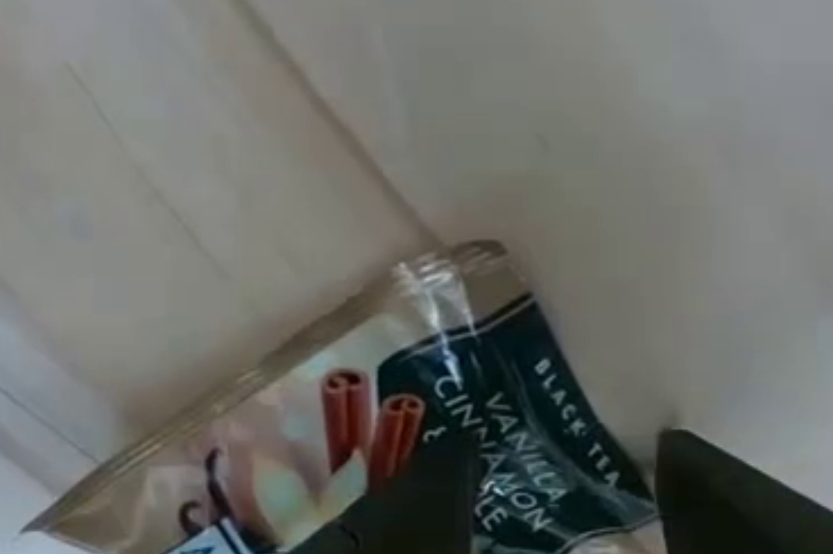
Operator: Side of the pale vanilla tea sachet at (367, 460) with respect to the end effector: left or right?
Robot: Left.
